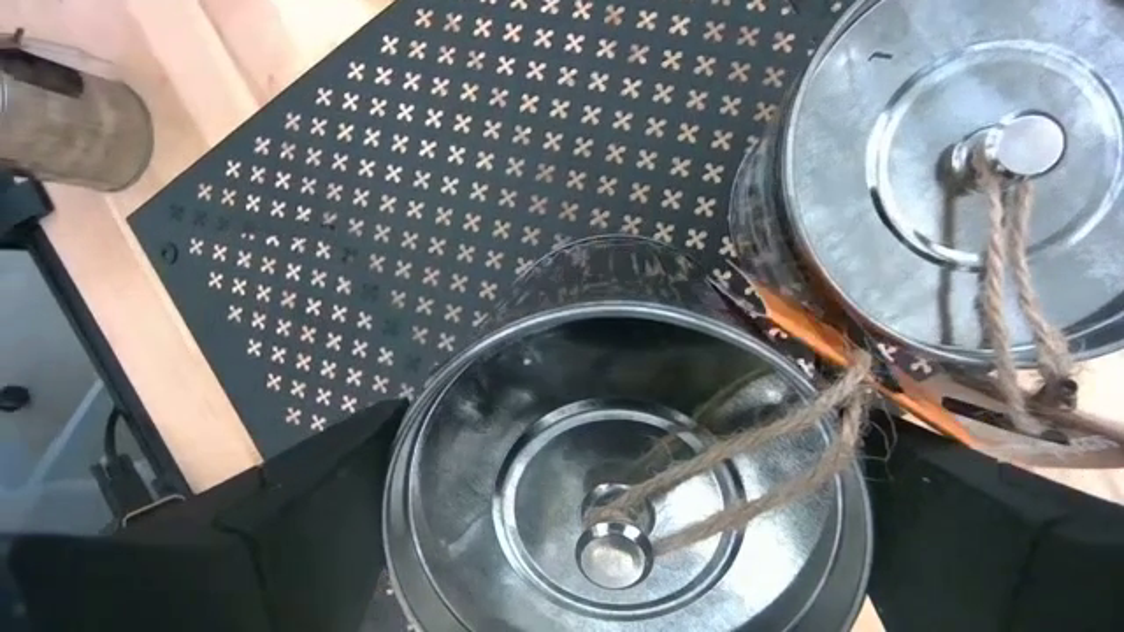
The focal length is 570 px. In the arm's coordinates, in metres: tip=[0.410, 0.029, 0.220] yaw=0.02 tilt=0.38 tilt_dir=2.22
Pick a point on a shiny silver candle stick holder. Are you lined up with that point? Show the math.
Shiny silver candle stick holder: pixel (626, 492)
Where the gripper would land: (611, 414)
Offset right in the image ≈ 0.006 m
Offset up in the image ≈ -0.006 m
Image right, in the arm's axes = (cos(yaw), sin(yaw)) = (cos(0.02), sin(0.02)) = (1.000, 0.020)
Image up, in the arm's axes = (-sin(yaw), cos(yaw)) = (-0.020, 1.000)
Move = offset right · image right + offset up · image up = 0.006 · (1.000, 0.020) + (-0.006) · (-0.020, 1.000) = (0.006, -0.006) m
Goal = tip + move = (0.410, 0.029) + (0.006, -0.006) = (0.416, 0.023) m
Distance to move = √(0.006² + (-0.006)²) = 0.008 m
Lined up (within 0.02 m)? 0.008 < 0.02, so yes
